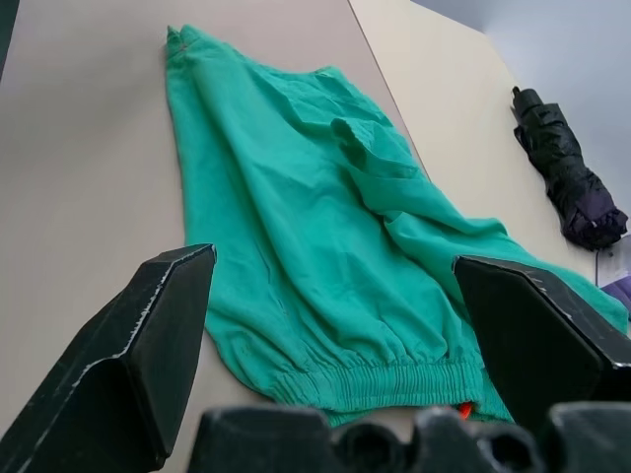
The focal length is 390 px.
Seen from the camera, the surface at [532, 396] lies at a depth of 7.0 cm.
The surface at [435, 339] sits 27.3 cm from the camera.
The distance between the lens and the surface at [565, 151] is 55.3 cm.
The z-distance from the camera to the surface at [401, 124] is 46.7 cm.
